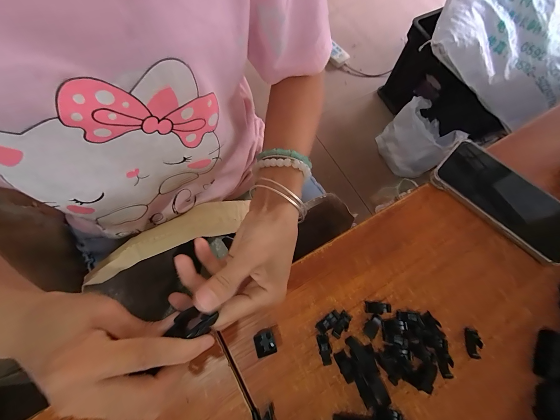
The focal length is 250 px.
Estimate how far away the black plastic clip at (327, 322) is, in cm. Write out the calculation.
Edges: (318, 331), (339, 312)
Real span ≈ 2.9 cm
Apparent span = √((339 - 318)² + (331 - 312)²) = 28 px
Depth = focal length × real span / apparent span = 250 × 2.9 / 28 = 25.9 cm
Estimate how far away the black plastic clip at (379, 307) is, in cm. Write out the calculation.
Edges: (364, 307), (391, 308)
Real span ≈ 2.8 cm
Apparent span = √((391 - 364)² + (308 - 307)²) = 27 px
Depth = focal length × real span / apparent span = 250 × 2.8 / 27 = 25.9 cm
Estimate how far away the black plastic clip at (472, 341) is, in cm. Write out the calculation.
Edges: (472, 328), (476, 359)
Real span ≈ 3.2 cm
Apparent span = √((476 - 472)² + (359 - 328)²) = 31 px
Depth = focal length × real span / apparent span = 250 × 3.2 / 31 = 25.8 cm
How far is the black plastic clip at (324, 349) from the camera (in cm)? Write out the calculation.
Edges: (321, 333), (328, 365)
Real span ≈ 3.3 cm
Apparent span = √((328 - 321)² + (365 - 333)²) = 33 px
Depth = focal length × real span / apparent span = 250 × 3.3 / 33 = 25.0 cm
